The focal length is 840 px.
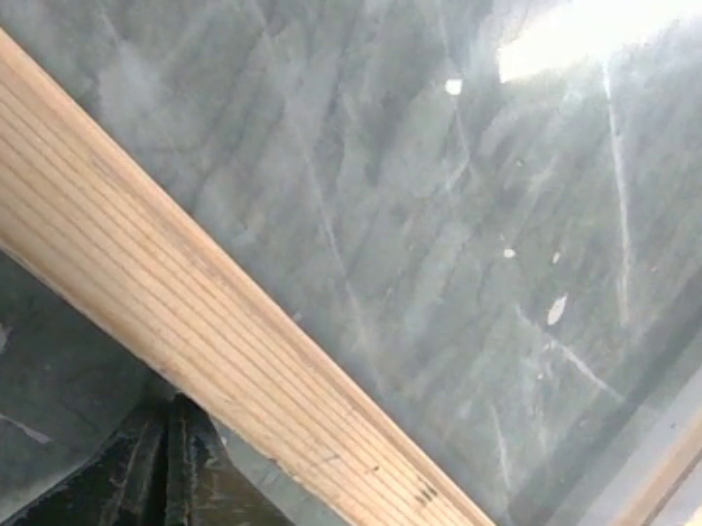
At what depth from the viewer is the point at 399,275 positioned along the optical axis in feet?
0.578

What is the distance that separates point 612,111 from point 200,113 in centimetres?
10.8

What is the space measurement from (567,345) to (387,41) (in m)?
0.107

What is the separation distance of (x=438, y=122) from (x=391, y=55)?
1.9 cm

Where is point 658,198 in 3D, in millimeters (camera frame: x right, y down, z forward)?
(76, -16, 228)

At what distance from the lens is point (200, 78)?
13.1 cm

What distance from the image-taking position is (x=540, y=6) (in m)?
0.176

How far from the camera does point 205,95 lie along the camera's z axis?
0.435 ft

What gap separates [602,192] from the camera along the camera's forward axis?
0.212m

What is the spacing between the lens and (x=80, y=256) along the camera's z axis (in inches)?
4.29

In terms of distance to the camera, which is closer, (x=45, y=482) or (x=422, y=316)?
(x=45, y=482)

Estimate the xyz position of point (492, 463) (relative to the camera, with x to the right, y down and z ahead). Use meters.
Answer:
(0.036, 0.052, 0.224)

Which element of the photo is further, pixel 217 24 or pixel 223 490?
pixel 217 24

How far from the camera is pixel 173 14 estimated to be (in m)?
0.124

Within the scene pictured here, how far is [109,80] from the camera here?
0.398 ft

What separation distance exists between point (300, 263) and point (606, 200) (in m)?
0.090

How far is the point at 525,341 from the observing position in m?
0.214

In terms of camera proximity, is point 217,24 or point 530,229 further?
point 530,229

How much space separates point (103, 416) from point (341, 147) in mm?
64

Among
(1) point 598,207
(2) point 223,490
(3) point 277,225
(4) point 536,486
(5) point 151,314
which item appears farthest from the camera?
(4) point 536,486

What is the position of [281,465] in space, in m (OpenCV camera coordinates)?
(-0.012, 0.035, 0.143)

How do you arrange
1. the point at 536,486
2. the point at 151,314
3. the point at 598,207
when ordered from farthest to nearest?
the point at 536,486
the point at 598,207
the point at 151,314
